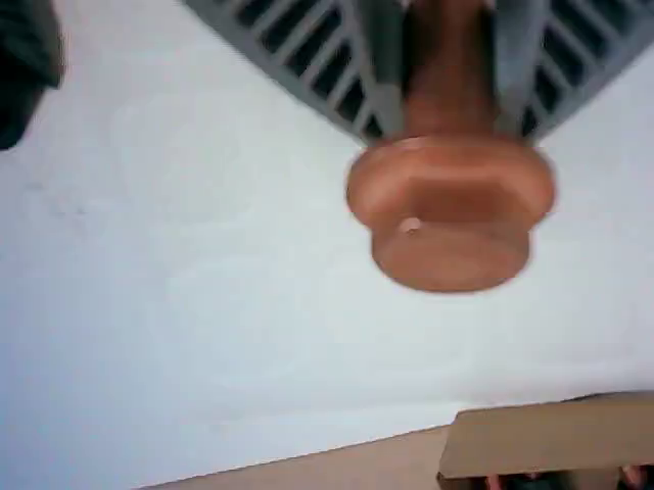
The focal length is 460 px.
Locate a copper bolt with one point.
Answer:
(449, 204)

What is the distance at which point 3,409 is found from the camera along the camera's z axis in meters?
0.285

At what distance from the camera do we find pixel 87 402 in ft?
0.964

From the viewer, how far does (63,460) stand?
27.8 cm

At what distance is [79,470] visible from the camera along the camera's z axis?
27.7 cm
